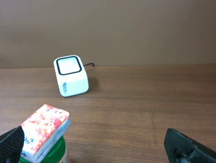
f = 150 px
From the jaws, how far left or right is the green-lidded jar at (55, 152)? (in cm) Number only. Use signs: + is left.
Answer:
5.1
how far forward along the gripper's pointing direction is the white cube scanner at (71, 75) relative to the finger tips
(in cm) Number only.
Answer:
32.5
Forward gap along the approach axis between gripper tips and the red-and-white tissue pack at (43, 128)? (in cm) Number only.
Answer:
7.2
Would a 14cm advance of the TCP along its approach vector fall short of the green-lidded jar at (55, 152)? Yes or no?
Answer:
no
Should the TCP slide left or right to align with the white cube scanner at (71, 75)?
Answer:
left
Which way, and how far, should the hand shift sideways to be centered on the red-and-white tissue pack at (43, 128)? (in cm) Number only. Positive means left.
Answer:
6.5
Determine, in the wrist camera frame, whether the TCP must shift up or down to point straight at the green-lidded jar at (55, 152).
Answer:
down
